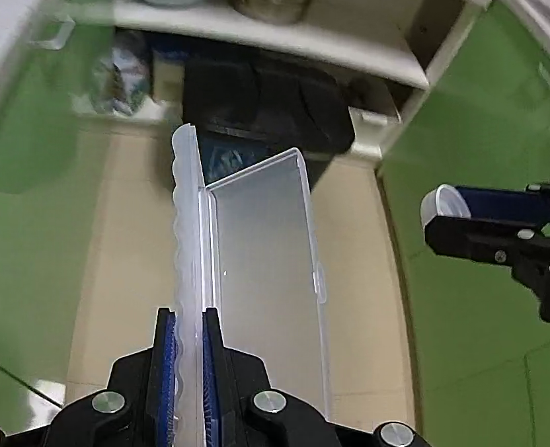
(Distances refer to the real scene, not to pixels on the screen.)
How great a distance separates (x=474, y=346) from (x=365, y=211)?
24.11 inches

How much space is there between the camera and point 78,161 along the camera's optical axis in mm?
678

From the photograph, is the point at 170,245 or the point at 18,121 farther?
the point at 170,245

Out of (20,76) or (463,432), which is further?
(463,432)

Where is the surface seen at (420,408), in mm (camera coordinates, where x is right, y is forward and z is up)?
(437, 1020, -511)

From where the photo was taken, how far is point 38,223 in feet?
1.48

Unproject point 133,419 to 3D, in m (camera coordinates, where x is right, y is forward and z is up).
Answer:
(-0.028, 0.074, -0.041)

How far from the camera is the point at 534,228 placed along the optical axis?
141mm

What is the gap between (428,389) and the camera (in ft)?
3.31

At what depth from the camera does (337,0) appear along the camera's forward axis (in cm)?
118.5

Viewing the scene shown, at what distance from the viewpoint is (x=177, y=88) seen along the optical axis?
1.14 metres

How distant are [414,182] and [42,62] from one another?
1097 mm

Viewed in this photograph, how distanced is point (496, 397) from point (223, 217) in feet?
2.89

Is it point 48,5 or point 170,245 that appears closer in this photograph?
point 48,5

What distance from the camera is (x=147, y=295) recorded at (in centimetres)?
97.2

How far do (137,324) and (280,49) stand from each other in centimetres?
78.9

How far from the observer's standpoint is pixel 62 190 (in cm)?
57.9
